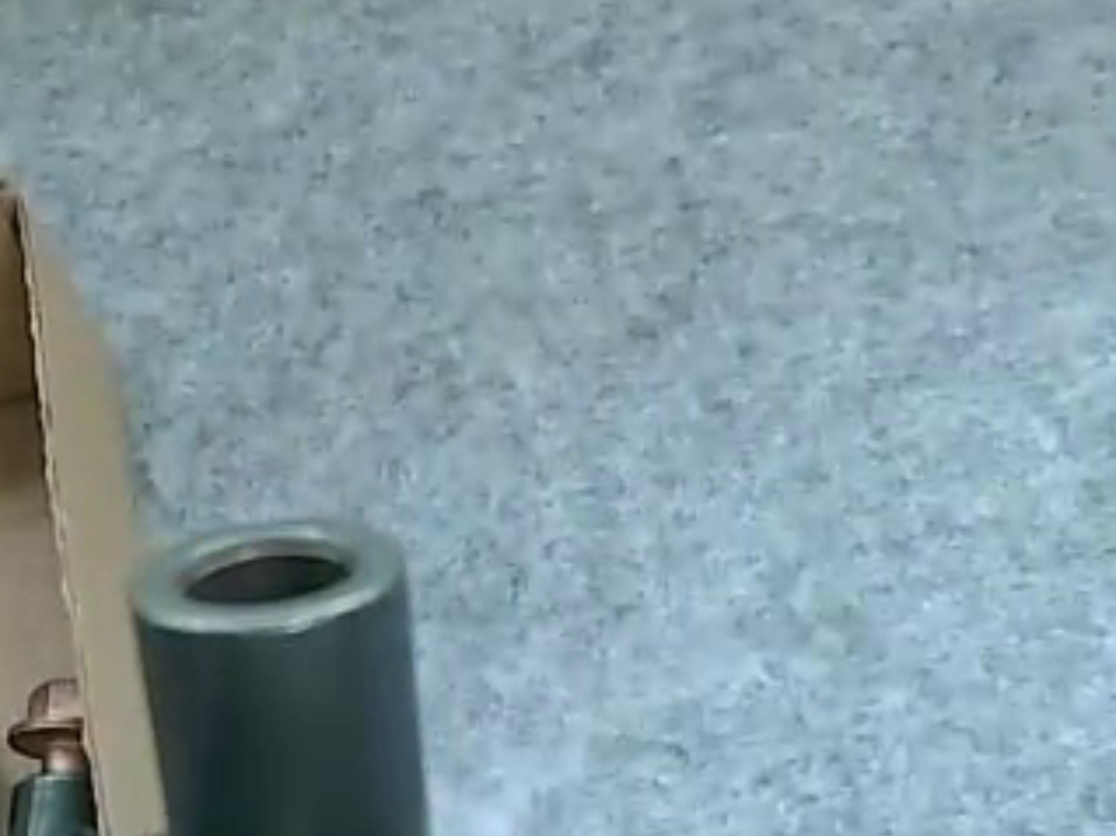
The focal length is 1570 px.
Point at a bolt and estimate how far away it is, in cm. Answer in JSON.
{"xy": [50, 732], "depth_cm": 23.2}
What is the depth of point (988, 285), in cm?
26.0
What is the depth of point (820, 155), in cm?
27.5
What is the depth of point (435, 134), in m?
0.289
